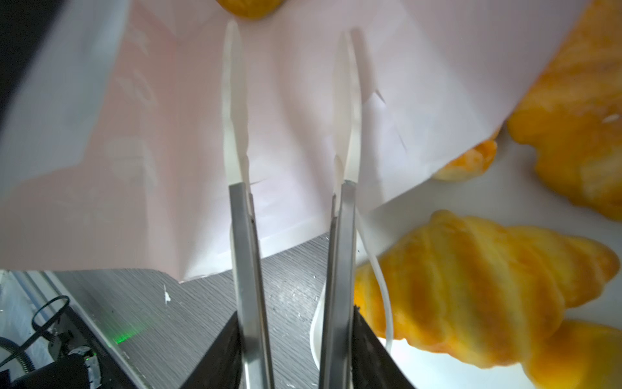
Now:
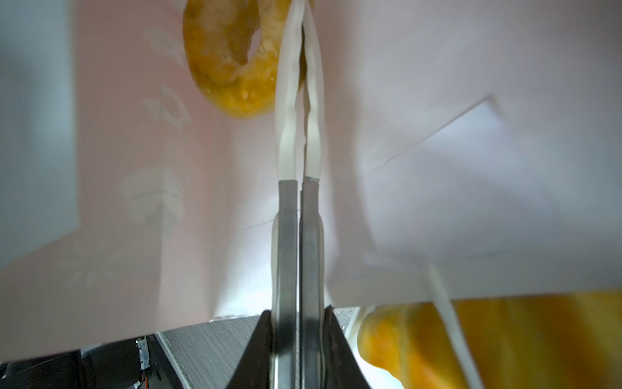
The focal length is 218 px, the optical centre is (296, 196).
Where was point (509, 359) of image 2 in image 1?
[435, 279]
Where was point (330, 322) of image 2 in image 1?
on the gripper
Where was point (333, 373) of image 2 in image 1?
on the gripper
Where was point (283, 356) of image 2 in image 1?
on the gripper
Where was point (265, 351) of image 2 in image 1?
on the gripper
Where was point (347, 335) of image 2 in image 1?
[320, 301]
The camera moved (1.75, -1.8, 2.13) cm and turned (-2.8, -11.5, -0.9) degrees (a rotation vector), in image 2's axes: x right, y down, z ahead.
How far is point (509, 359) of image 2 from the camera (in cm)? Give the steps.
In image 1: (435, 279)
Lens distortion: small, but non-square pixels can throw off triangulation
Depth by eye ≈ 8.0 cm
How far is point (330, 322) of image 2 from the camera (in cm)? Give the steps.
In image 1: it moves with the camera, so can't triangulate
Depth by eye ≈ 8.0 cm
